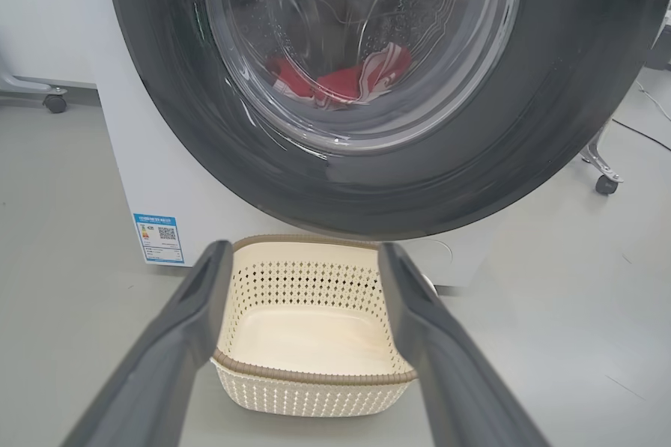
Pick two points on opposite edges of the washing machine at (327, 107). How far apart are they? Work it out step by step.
Physical size: about 51.2 cm
Opposite edges: (102, 107), (615, 107)
Size in pixels = 615 - 102 = 513 px
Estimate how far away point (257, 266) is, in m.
0.523
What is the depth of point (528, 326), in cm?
60.1
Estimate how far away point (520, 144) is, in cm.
34.2
